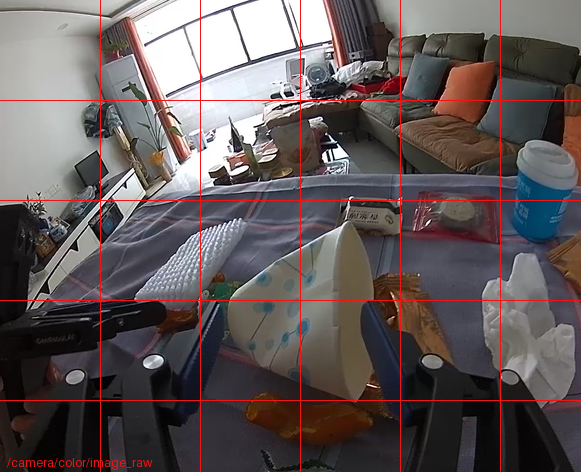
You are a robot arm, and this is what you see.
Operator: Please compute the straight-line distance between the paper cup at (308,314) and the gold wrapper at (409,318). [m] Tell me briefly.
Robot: Approximately 0.06 meters.
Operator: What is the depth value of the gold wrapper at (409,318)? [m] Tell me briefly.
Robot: Approximately 0.15 meters.
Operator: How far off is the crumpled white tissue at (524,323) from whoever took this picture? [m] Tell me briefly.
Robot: That's 0.11 meters.
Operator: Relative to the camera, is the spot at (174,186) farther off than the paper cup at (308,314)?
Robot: yes
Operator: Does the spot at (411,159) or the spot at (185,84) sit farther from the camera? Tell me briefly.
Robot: The spot at (185,84) is further.
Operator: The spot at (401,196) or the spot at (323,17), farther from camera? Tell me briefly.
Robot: the spot at (323,17)
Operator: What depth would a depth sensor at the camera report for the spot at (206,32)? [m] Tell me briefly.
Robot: That's 3.61 meters.
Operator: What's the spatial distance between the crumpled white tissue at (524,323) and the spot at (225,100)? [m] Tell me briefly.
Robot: They're about 4.93 meters apart.
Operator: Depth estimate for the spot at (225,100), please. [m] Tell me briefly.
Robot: 4.29 meters from the camera.
